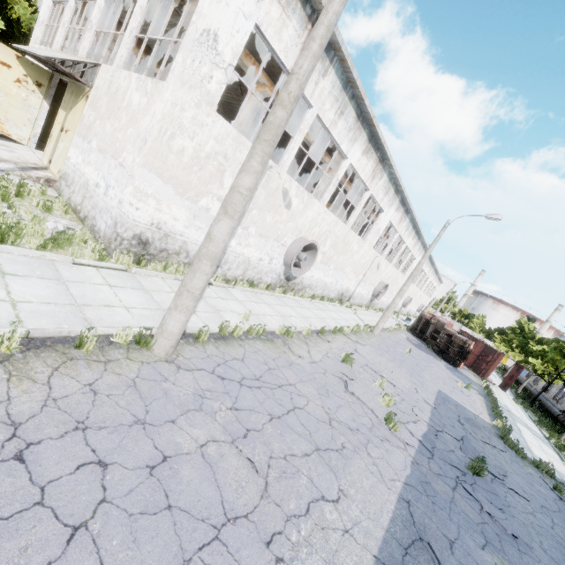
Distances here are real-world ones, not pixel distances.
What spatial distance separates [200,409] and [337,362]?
6785 mm

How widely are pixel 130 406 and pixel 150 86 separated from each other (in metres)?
9.33

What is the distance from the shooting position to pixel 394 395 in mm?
9750

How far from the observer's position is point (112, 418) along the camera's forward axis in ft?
13.0

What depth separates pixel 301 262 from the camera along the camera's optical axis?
16.5 m

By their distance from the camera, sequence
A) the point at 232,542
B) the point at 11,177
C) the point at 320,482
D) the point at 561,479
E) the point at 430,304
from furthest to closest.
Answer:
the point at 430,304
the point at 561,479
the point at 11,177
the point at 320,482
the point at 232,542

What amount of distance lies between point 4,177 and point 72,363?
30.3 ft

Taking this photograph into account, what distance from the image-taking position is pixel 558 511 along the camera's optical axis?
8914mm

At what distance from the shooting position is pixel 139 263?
9.23m

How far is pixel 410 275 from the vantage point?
19.0m

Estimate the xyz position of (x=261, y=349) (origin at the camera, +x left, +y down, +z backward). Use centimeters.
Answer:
(62, 199, -843)

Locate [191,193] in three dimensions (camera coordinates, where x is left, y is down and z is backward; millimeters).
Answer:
(3030, -2942, -9367)

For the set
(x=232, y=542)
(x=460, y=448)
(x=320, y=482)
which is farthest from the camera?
(x=460, y=448)

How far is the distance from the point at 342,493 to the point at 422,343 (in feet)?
89.7

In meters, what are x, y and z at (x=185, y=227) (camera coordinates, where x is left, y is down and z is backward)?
(3.38, -1.93, -9.88)

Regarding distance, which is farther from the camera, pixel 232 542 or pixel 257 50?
pixel 257 50

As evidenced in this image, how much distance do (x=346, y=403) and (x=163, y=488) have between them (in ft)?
18.8

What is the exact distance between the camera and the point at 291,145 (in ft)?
37.8

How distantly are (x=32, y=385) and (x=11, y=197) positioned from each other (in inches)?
313

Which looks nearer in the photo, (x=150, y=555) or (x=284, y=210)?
(x=150, y=555)

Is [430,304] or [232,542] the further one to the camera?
[430,304]

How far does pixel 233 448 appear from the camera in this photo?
4.59 metres

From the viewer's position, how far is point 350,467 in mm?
5652
